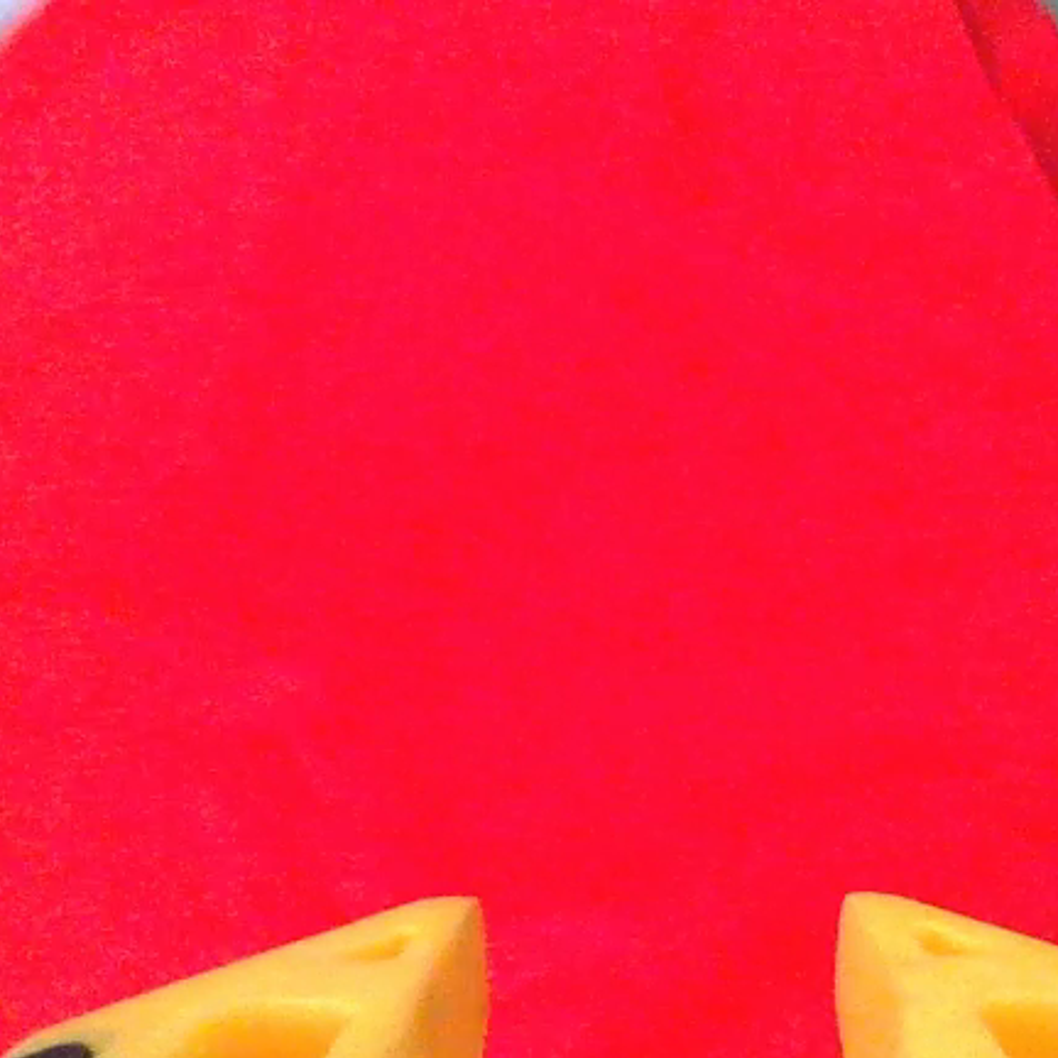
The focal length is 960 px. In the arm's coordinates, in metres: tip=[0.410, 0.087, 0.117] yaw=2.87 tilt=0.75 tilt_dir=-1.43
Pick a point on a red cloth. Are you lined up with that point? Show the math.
Red cloth: at (591, 466)
Where the gripper would land if lowered vertically: (843, 870)
Offset right in the image ≈ -0.053 m
Offset up in the image ≈ 0.087 m
Image right, in the arm's axes = (cos(yaw), sin(yaw)) = (cos(2.87), sin(2.87)) = (-0.963, 0.268)
Image up, in the arm's axes = (-sin(yaw), cos(yaw)) = (-0.268, -0.963)
Move = offset right × image right + offset up × image up = -0.053 × (-0.963, 0.268) + 0.087 × (-0.268, -0.963) = (0.028, -0.098) m
Target = tip + move = (0.410, 0.087) + (0.028, -0.098) = (0.438, -0.011) m
Length of the move = √(0.028² + (-0.098)²) = 0.102 m
Lined up (within 0.02 m)? 0.102 ≥ 0.02, so no
